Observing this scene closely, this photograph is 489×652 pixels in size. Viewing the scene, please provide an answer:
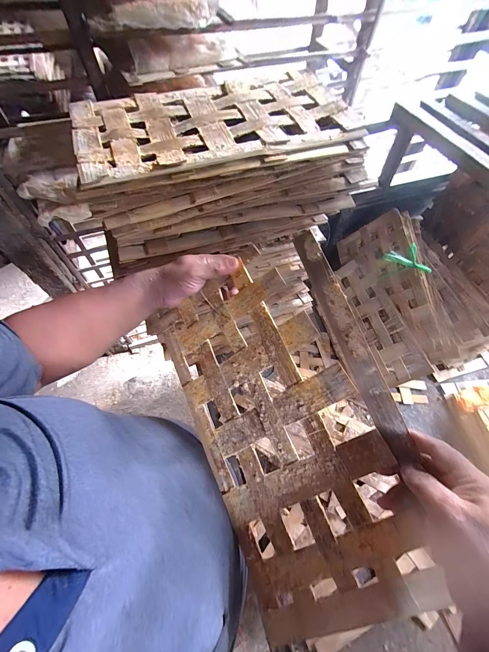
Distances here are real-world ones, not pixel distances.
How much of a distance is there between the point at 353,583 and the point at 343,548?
0.033m

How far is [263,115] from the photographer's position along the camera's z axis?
1.398 feet

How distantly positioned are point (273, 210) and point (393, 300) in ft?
1.819

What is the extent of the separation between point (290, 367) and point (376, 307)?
0.640 meters

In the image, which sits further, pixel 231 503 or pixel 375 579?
pixel 231 503

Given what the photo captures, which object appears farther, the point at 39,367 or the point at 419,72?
the point at 419,72

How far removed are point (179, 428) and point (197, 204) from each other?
1.164 feet

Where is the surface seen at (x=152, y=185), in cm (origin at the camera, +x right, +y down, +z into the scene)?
(-13.2, -20.2, 38.1)

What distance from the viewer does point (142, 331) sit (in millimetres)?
1656

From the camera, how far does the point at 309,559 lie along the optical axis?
309mm

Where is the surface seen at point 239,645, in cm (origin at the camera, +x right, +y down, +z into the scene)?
(-1.7, 126.3, 104.2)

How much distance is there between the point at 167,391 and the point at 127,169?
1.340 metres

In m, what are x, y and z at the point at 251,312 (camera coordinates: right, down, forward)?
(0.010, -0.020, 0.380)

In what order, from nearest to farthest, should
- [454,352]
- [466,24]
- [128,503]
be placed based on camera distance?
[128,503] → [454,352] → [466,24]

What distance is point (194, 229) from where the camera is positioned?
48.0 centimetres

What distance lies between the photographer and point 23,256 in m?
1.015

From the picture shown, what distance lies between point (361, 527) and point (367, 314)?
69.1 centimetres

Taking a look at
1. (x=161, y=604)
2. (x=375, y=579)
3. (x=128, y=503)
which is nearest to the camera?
(x=161, y=604)

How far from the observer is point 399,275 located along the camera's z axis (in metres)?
0.841

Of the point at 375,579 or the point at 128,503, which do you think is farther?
the point at 375,579

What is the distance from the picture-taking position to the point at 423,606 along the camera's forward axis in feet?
0.852

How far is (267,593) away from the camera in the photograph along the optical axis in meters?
0.320

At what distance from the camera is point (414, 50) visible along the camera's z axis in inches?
45.57
